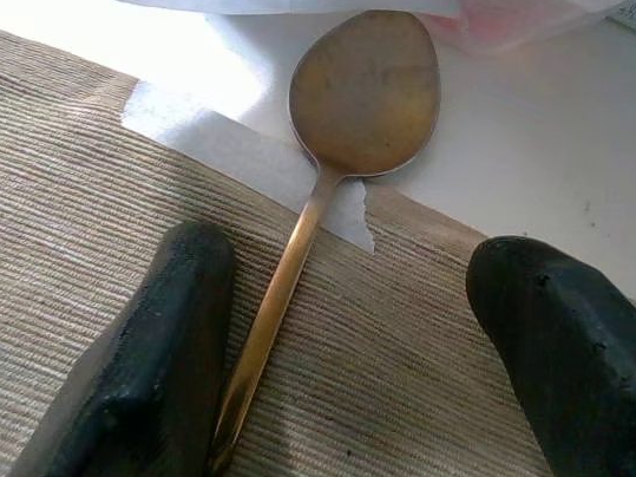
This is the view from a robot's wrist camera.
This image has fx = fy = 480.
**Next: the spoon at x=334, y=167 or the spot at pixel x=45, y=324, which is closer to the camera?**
Looks like the spot at pixel x=45, y=324.

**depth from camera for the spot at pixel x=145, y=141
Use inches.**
Roughly 4.3 inches from the viewpoint.

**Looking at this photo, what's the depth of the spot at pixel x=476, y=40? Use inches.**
Approximately 5.5 inches.

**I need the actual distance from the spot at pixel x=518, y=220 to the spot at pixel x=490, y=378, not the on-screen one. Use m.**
Roughly 0.043 metres.

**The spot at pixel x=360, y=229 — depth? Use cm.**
That's 11.0 centimetres.

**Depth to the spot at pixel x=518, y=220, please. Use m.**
I'd estimate 0.121 metres.

